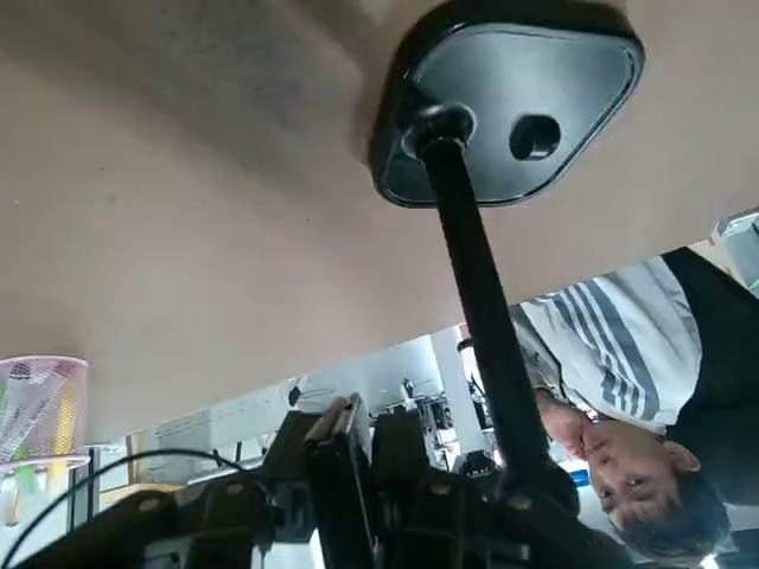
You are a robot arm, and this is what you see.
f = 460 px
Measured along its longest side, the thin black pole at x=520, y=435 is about 15.4cm.
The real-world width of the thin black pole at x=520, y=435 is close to 1.8cm.
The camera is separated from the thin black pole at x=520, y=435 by 17.2cm.
